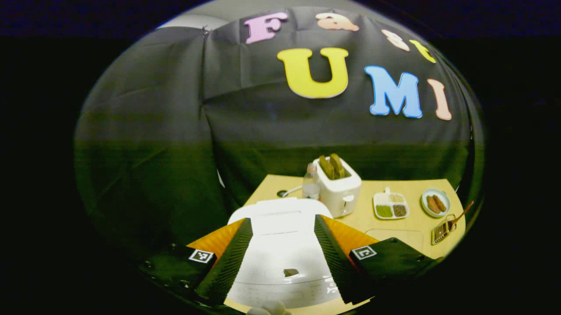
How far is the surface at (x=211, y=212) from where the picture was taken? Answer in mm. Roughly 809 millimeters
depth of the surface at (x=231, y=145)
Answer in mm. Roughly 813 millimeters
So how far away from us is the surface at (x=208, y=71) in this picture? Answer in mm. Roughly 623 millimeters
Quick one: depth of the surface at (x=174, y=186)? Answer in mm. Roughly 602 millimeters
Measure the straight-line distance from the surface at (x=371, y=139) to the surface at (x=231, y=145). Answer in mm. Roughly 801 millimeters
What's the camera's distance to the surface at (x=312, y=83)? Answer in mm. Roughly 570 millimeters
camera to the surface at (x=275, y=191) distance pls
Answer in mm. Roughly 668 millimeters
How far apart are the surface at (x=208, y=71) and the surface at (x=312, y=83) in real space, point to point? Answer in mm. Roughly 642 millimeters
